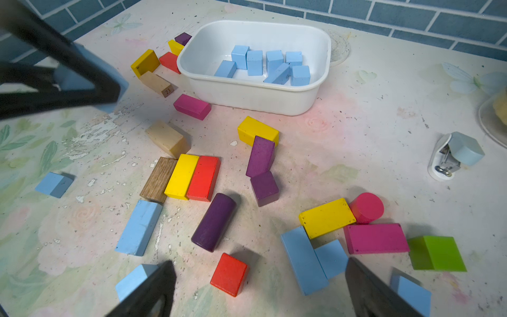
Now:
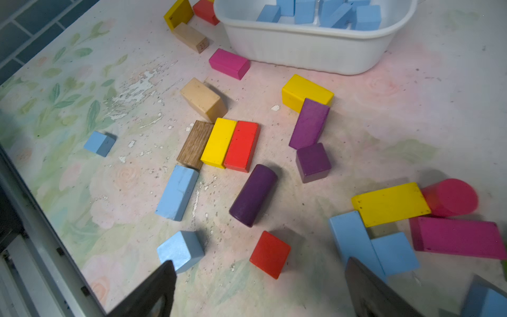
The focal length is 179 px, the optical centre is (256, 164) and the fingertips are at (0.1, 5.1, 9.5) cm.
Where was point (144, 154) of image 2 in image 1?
[105, 192]
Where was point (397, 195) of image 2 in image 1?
[331, 209]
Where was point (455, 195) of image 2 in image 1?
[368, 205]
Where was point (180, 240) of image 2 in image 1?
[142, 273]
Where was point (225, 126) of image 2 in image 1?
[188, 161]
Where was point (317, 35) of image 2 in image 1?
[263, 87]
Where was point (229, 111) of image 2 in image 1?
[192, 148]
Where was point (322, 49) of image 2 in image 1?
[268, 97]
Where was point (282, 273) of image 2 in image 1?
[243, 291]
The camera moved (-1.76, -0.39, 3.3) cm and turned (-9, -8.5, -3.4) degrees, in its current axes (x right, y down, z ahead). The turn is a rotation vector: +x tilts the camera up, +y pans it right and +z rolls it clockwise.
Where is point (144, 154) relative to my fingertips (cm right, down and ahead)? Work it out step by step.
In image 1: (105, 192)
Lens distortion: small
Without the rotation = (105, 192) rotated by (9, 8.5, 3.4) degrees = (146, 155)
Shift in x = 146 - 144 = 2 px, too small to triangulate
Depth by eye ≈ 26.2 cm
Right of the camera = (x - centre x) * depth / focal length = (144 - 256) * 26.2 / 179 = -16.4 cm
Down from the camera = (y - centre y) * depth / focal length = (154 - 164) * 26.2 / 179 = -1.5 cm
Offset = (right, down, depth) - fingertips = (-16.4, -1.5, 26.2) - (0.1, 5.1, 9.5) = (-16.5, -6.6, 16.7) cm
Would closing now pinch that exact spot? no
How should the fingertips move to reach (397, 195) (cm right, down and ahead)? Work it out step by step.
In image 1: (331, 209)
Lens distortion: small
Without the rotation = (331, 209) rotated by (9, 8.5, 3.4) degrees = (360, 188)
Shift in x = 360 - 397 = -37 px
Pixels from centre = 360 - 256 = 104 px
Depth = (focal length * move right - pixels from centre * move ahead) / shift = (179 * (-1.76) - 104 * 3.3) / (-37) = (-315.04 - 343.2) / (-37) = -658.24 / (-37) = 17.8 cm
Right of the camera ≈ 14.1 cm
Down from the camera ≈ 2.9 cm
Offset = (right, down, depth) - fingertips = (14.1, 2.9, 17.8) - (0.1, 5.1, 9.5) = (14.0, -2.2, 8.3) cm
Would closing now pinch that exact spot? no
